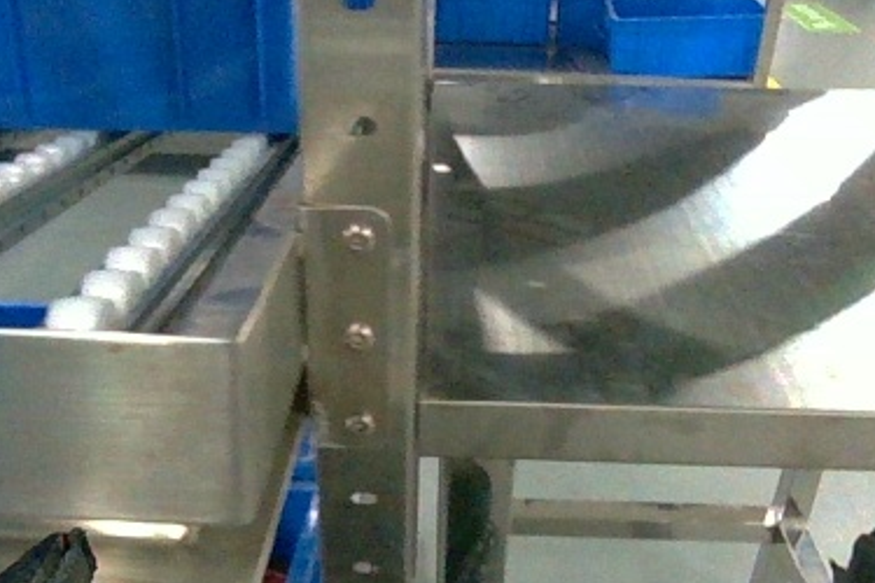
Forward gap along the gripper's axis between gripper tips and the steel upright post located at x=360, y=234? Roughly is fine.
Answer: 0.29 m
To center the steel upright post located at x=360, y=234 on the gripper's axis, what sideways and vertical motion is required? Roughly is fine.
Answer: 0.02 m left, 0.09 m down
